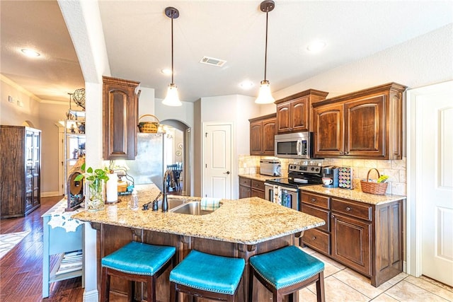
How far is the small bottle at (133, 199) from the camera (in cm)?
198.3
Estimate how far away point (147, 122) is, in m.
3.309
